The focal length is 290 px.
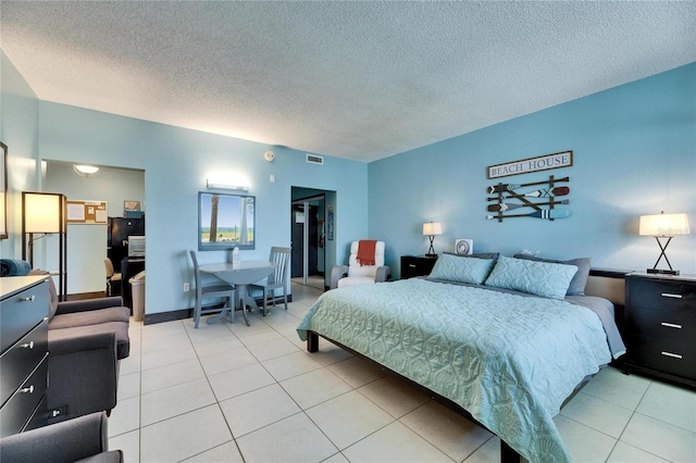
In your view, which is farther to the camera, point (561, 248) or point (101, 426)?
point (561, 248)

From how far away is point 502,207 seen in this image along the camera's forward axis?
3.57m

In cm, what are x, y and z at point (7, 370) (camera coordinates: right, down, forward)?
(-120, 49, 101)

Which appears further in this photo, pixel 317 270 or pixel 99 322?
pixel 317 270

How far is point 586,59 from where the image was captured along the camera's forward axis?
90.1 inches

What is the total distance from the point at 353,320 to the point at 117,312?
2017 millimetres

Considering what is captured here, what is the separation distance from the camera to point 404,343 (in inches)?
73.6

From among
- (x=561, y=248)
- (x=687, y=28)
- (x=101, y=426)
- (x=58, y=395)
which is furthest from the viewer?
(x=561, y=248)

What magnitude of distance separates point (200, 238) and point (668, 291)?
4.77 m

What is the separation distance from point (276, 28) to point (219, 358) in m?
2.71

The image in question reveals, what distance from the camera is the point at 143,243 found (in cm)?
439

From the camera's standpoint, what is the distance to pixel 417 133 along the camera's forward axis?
396 centimetres

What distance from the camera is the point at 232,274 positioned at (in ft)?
11.3

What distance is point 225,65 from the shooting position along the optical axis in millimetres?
2348

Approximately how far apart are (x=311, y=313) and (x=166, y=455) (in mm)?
1436

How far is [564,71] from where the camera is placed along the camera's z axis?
246cm

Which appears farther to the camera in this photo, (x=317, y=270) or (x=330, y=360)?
(x=317, y=270)

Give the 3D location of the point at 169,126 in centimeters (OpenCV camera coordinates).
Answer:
(-228, -134, 364)

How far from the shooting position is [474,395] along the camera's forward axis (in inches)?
56.6

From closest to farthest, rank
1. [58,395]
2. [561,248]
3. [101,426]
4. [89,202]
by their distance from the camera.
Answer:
1. [101,426]
2. [58,395]
3. [561,248]
4. [89,202]

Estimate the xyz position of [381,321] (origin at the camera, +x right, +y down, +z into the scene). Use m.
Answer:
(0.24, 0.65, 2.06)

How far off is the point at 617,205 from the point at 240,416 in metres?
3.66

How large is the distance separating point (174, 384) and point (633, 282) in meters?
3.73
